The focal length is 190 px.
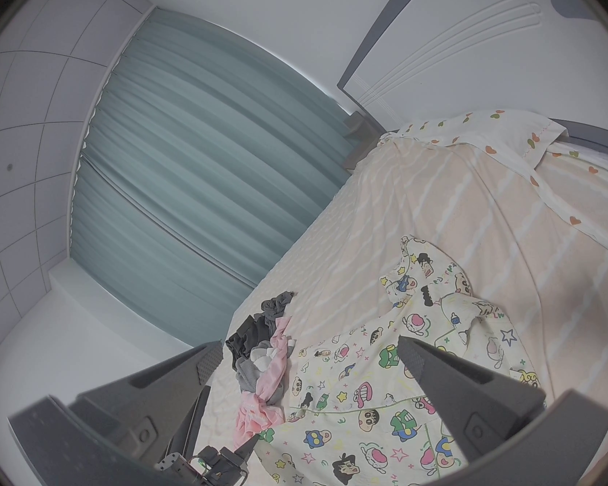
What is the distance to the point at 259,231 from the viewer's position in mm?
1606

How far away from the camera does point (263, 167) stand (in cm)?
139.6

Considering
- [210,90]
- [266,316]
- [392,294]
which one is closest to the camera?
[392,294]

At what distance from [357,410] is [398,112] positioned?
110.7 centimetres

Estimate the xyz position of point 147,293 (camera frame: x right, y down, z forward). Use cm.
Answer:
(-191.6, 60.9, 182.9)

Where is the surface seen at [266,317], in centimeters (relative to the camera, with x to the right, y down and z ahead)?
(-16.7, 33.3, 79.8)

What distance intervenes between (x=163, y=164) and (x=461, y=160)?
6.228 ft

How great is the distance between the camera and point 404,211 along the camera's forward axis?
0.44 m

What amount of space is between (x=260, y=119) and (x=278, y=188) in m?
0.57

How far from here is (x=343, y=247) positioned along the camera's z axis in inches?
27.38

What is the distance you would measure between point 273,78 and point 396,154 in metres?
1.25

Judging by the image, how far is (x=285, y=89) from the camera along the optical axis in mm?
1198

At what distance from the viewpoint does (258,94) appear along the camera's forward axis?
1.19 metres

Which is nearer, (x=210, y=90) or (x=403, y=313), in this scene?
(x=403, y=313)

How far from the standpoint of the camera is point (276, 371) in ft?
1.64

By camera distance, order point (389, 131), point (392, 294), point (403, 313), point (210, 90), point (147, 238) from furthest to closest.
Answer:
point (147, 238) → point (210, 90) → point (389, 131) → point (392, 294) → point (403, 313)

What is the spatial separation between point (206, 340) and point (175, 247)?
4.451 ft

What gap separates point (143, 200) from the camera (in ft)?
4.61

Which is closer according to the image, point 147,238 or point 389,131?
point 389,131

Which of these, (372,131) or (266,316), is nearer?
(266,316)

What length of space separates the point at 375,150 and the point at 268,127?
0.82 metres

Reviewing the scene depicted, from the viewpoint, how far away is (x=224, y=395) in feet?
2.50

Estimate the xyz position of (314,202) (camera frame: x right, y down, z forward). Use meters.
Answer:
(0.087, -0.333, 1.541)
